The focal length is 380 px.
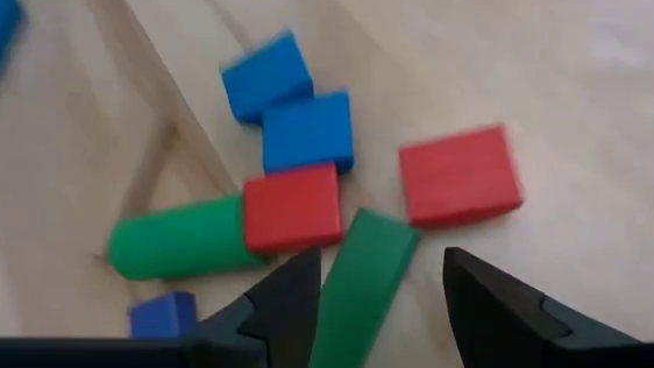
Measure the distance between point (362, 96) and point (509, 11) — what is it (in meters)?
0.072

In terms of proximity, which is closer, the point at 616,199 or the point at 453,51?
the point at 616,199

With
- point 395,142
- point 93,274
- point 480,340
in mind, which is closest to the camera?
point 480,340

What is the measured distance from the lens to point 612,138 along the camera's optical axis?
0.427 feet

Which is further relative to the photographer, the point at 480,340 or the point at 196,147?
the point at 196,147

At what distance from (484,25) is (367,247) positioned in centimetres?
11.0

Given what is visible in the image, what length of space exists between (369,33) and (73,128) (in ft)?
0.607

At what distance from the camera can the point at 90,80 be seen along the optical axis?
244mm

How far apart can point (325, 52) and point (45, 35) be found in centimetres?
21.7

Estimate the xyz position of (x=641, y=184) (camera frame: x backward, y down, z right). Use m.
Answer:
(-0.123, 0.000, 0.109)

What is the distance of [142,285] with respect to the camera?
183mm

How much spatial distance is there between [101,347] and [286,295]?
0.040 metres

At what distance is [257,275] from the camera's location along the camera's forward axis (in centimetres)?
16.4

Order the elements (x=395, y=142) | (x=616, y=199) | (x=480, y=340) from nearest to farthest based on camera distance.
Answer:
1. (x=480, y=340)
2. (x=616, y=199)
3. (x=395, y=142)

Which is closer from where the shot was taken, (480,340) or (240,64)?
(480,340)

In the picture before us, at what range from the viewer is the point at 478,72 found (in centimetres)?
15.6

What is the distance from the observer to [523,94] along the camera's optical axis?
0.146 meters

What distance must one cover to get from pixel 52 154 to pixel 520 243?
0.259m

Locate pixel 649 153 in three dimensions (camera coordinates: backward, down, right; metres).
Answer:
(-0.125, -0.011, 0.113)

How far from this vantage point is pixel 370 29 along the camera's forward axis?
0.181 metres

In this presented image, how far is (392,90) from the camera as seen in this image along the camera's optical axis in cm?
16.7

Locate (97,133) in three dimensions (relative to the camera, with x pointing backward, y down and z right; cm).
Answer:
(-22.7, -2.9, -13.3)

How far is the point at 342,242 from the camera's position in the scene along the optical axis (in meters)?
0.141
